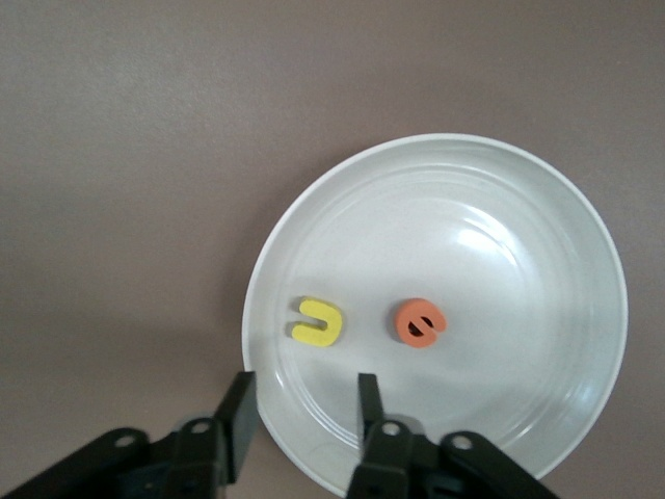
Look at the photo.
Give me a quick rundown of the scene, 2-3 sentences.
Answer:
A round white plate sits on a plain brownish-grey surface, with a yellow U-shaped letter and an orange letter e on it. Two black gripper fingers reach in from the bottom edge of the view. Light is reflecting off the right side of the plate.
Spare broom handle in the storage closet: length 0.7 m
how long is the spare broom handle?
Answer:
0.7 m
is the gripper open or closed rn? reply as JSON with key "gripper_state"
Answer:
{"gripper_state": "open"}
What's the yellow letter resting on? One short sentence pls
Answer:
The yellow letter is resting on the white plate.
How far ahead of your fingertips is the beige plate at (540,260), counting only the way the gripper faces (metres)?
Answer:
0.059 m from the fingertips.
